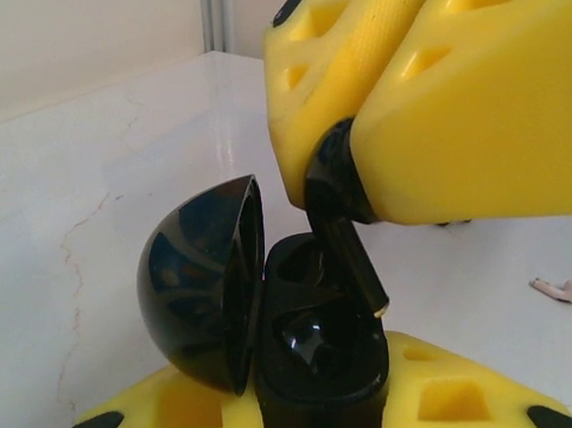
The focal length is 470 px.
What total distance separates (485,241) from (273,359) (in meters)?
0.312

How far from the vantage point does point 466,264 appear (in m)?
0.322

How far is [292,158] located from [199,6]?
79.3 cm

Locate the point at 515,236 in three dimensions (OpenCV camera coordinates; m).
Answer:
(0.176, 0.017, 0.347)

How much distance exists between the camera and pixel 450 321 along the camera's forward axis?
27.9 cm

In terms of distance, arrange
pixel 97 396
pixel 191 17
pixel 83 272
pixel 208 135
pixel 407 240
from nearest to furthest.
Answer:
pixel 97 396 < pixel 83 272 < pixel 407 240 < pixel 208 135 < pixel 191 17

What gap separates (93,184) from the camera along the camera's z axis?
41.3cm

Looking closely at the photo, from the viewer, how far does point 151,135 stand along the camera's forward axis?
0.495 metres

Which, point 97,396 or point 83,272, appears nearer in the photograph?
point 97,396

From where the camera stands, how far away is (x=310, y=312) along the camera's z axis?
0.265 ft

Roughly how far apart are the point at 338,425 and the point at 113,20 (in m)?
0.691

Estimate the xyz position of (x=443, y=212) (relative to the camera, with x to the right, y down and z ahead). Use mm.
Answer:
(20, 0, 59)

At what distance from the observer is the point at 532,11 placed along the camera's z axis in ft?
0.162

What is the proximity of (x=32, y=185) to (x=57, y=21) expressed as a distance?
0.906 feet

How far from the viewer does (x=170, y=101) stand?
579 millimetres

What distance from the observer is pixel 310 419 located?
2.57 inches

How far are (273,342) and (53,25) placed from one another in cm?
62.4

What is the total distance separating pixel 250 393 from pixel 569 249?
341 millimetres

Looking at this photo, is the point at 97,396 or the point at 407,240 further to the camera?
the point at 407,240

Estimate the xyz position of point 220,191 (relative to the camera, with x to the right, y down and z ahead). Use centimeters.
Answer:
(-1.2, -0.4, 8.4)

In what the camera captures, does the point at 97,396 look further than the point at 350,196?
Yes

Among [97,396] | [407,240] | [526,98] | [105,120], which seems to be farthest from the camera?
[105,120]

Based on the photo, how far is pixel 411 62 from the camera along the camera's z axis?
2.29 inches
